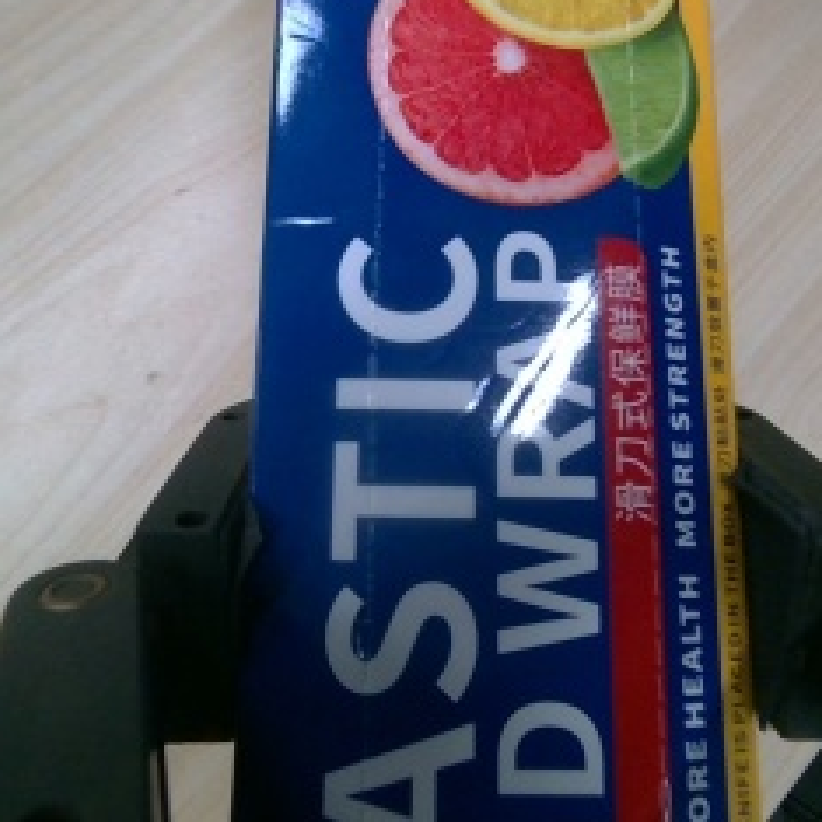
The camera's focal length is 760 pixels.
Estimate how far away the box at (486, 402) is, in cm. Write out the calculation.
Real size ~ 5.3 cm
Edges: (257, 402), (732, 402)
Size in the image = 732 - 257 = 475 px
Depth = focal length * real size / size in the image = 760 * 5.3 / 475 = 8.5 cm
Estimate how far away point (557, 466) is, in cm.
8.3
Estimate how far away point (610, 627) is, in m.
0.078
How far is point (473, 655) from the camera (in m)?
0.077
